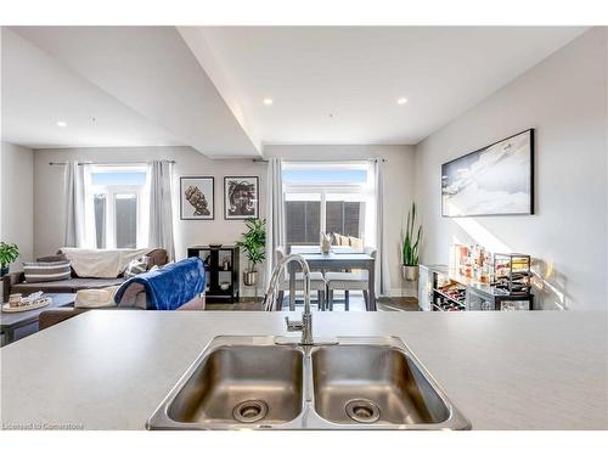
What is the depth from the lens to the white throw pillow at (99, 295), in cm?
221.7
